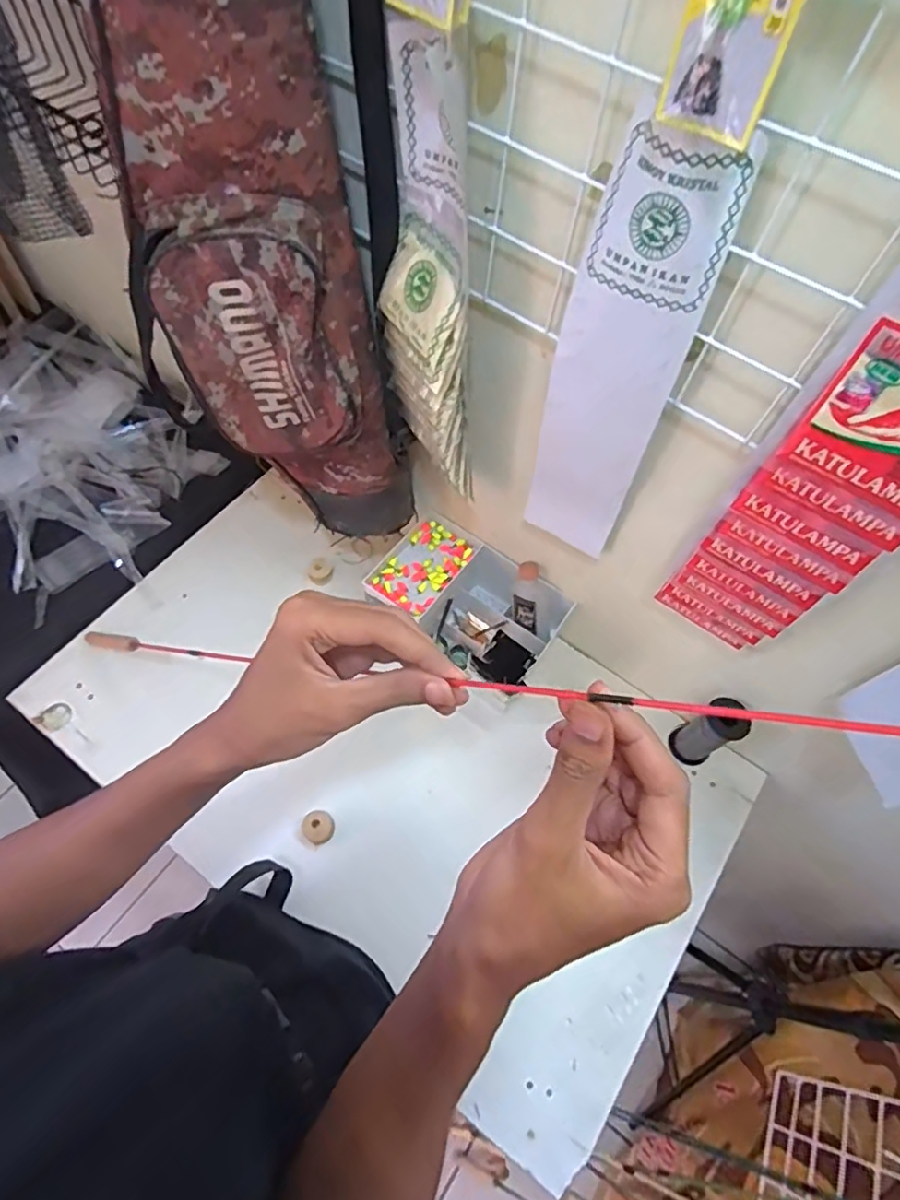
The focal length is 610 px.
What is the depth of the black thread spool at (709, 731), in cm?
73.7
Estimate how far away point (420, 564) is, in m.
0.776
